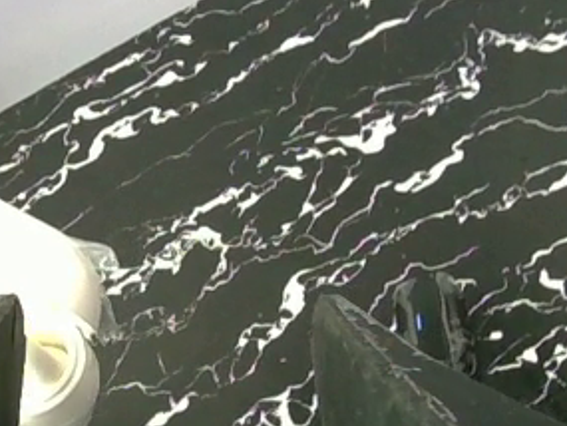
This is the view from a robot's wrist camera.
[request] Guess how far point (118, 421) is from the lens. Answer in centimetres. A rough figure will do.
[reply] 47 centimetres
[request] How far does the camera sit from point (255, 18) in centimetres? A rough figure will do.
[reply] 68 centimetres
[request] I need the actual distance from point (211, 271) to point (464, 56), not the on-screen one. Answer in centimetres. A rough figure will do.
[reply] 25 centimetres
